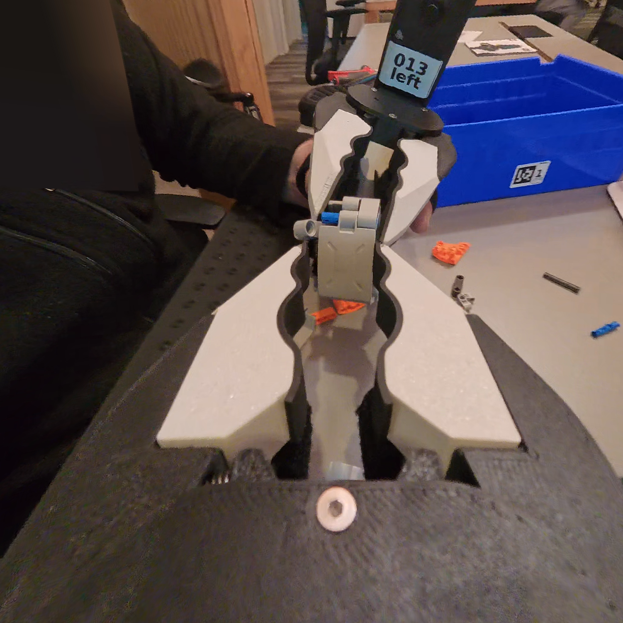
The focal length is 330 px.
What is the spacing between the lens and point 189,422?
7.0cm

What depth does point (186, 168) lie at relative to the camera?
418mm

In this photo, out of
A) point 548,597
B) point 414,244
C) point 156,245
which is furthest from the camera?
point 414,244

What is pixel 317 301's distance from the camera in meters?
0.315

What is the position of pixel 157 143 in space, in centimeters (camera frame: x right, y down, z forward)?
(-17.5, -19.5, 38.3)

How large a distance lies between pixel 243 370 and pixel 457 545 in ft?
0.167

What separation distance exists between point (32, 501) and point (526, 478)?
340 millimetres

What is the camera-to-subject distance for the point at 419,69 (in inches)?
8.37

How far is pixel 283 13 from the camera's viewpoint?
169.77 inches

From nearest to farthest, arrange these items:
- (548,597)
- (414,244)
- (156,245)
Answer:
(548,597)
(156,245)
(414,244)

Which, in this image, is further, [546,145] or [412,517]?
[546,145]

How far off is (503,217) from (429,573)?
403 mm

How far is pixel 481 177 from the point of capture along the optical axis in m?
0.352

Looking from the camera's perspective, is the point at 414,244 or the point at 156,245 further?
the point at 414,244

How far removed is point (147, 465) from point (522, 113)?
2.131 feet

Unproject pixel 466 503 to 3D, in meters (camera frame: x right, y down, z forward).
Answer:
(0.024, 0.028, 0.051)

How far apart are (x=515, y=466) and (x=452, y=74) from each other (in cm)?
55.6

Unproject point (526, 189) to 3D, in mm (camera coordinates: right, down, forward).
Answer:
(265, -150, 374)

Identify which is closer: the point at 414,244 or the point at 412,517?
the point at 412,517

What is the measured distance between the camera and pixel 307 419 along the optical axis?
0.792ft

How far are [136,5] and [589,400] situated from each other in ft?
2.765

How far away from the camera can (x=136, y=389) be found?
0.253 ft

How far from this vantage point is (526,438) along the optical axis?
62 mm
